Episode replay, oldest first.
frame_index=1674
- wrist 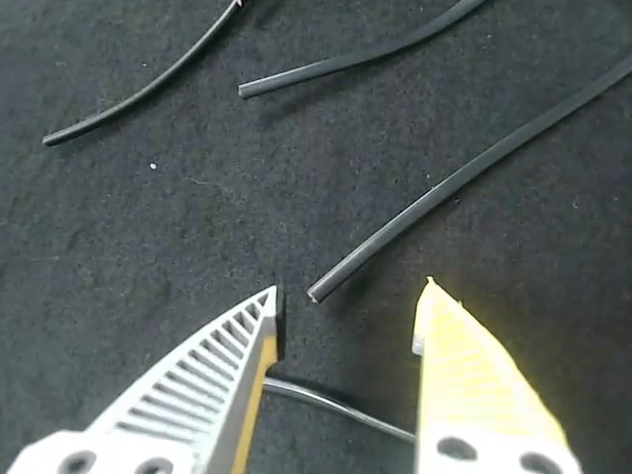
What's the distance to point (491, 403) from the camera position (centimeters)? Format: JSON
{"result_cm": 8.6}
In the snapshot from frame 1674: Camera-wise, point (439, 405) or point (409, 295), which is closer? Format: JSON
{"result": "point (439, 405)"}
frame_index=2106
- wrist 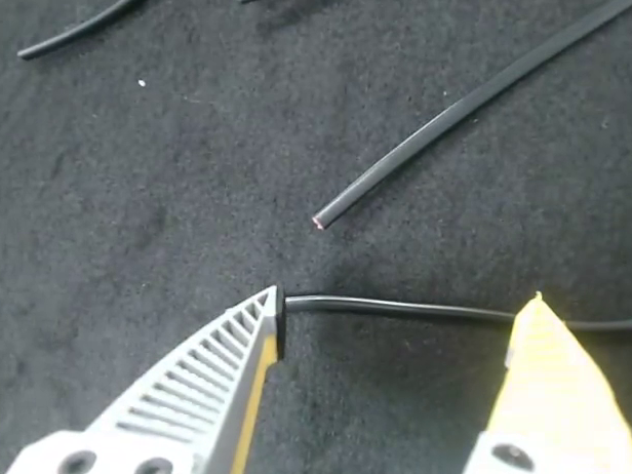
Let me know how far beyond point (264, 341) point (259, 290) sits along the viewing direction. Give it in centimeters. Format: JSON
{"result_cm": 3.2}
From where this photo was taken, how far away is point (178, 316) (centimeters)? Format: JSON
{"result_cm": 14.4}
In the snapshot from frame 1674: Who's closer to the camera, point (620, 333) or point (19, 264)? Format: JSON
{"result": "point (620, 333)"}
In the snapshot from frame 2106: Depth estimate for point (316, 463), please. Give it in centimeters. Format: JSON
{"result_cm": 13.4}
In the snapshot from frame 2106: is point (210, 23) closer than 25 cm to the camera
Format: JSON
{"result": true}
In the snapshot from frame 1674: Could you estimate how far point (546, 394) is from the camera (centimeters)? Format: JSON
{"result_cm": 12.9}
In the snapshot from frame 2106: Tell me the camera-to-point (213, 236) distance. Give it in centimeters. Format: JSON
{"result_cm": 14.3}
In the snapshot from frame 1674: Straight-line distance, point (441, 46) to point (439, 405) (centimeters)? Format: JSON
{"result_cm": 11.4}
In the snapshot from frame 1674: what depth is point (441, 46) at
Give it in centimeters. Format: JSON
{"result_cm": 15.2}
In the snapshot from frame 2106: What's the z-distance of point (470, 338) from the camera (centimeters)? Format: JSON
{"result_cm": 12.8}
